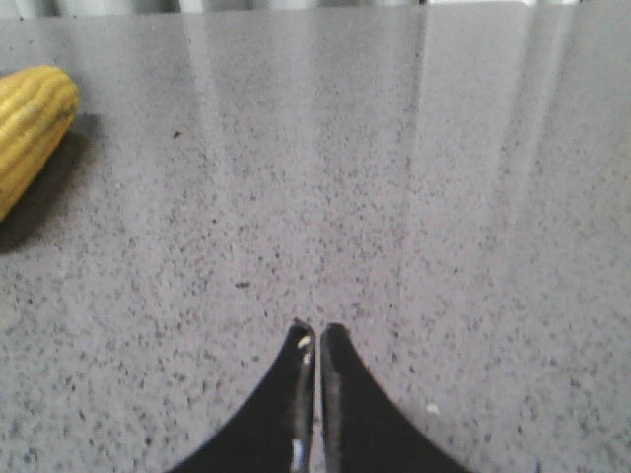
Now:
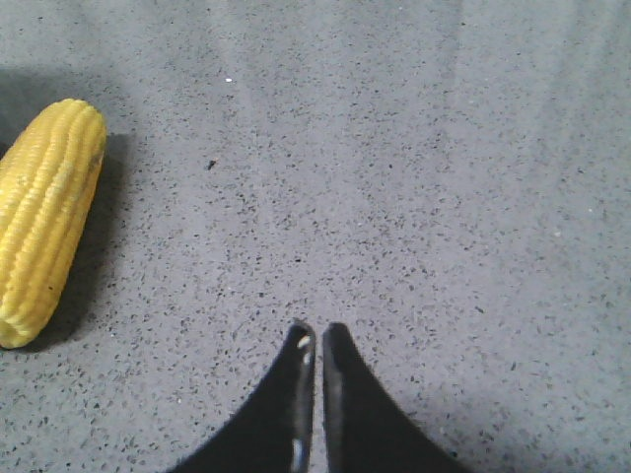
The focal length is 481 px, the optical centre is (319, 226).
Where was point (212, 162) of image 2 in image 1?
[178, 132]
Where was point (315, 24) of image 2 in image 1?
[286, 52]
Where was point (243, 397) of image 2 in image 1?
[187, 293]
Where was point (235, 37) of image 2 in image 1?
[211, 57]
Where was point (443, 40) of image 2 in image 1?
[399, 65]
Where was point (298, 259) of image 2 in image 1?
[254, 197]
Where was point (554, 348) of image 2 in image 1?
[496, 258]
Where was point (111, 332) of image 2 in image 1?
[57, 246]
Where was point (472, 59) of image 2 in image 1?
[425, 76]
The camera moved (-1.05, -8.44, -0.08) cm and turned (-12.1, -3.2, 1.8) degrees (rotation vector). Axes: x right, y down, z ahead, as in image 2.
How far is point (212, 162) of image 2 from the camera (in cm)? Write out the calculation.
Match in image 1: (178, 132)
Lens distortion: small
Without the rotation = (178, 132) rotated by (12.1, 3.2, -1.8) degrees = (194, 27)
Parallax in y = 27 − 162 = -135 px
Pixels from centre = 27 − 226 = -199 px
Depth = (focal length × move down − pixels from centre × move ahead) / parallax = (481 × (-8.44) − (-199) × (-0.08)) / (-135) = (-4059.64 − 15.92) / (-135) = -4075.56 / (-135) = 30.2 cm
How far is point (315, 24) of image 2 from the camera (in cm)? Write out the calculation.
Match in image 1: (286, 52)
Lens distortion: small
Without the rotation = (286, 52) rotated by (12.1, 3.2, -1.8) degrees = (303, -73)
Parallax in y = -73 − 24 = -97 px
Pixels from centre = -73 − 226 = -299 px
Depth = (focal length × move down − pixels from centre × move ahead) / parallax = (481 × (-8.44) − (-299) × (-0.08)) / (-97) = (-4059.64 − 23.92) / (-97) = -4083.56 / (-97) = 42.1 cm
